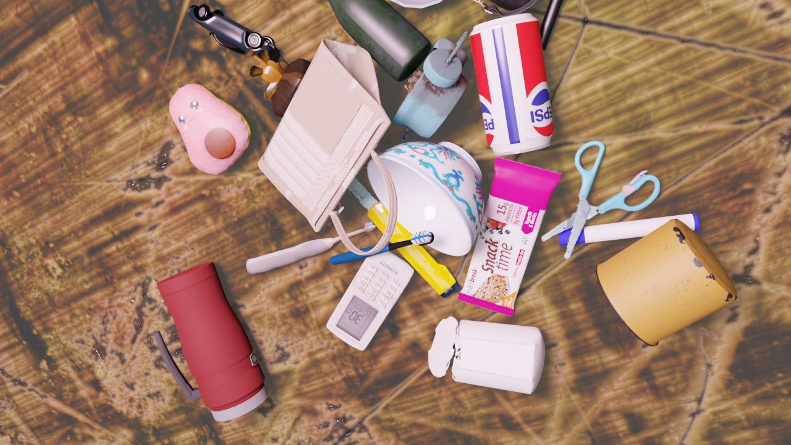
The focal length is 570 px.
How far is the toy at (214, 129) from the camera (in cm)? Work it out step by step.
Opposite edges: (170, 99), (241, 155)
Real size parallel to the image plane ≈ 11.2 cm
Size in the image = sqrt((241 - 170)^2 + (155 - 99)^2) = 90 px
Distance = focal length * real size / size in the image = 570 * 11.2 / 90 = 70.9 cm
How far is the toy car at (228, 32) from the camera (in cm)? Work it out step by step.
Opposite edges: (188, 10), (281, 59)
Real size parallel to the image plane ≈ 12.3 cm
Size in the image = sqrt((281 - 188)^2 + (59 - 10)^2) = 105 px
Distance = focal length * real size / size in the image = 570 * 12.3 / 105 = 66.8 cm
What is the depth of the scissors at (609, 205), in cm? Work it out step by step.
Opposite edges: (604, 143), (542, 240)
Real size parallel to the image plane ≈ 12.5 cm
Size in the image = sqrt((604 - 542)^2 + (240 - 143)^2) = 115 px
Distance = focal length * real size / size in the image = 570 * 12.5 / 115 = 62.0 cm
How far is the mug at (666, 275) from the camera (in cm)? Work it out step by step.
Opposite edges: (616, 312), (713, 252)
Real size parallel to the image plane ≈ 11.7 cm
Size in the image = sqrt((713 - 616)^2 + (312 - 252)^2) = 114 px
Distance = focal length * real size / size in the image = 570 * 11.7 / 114 = 58.5 cm
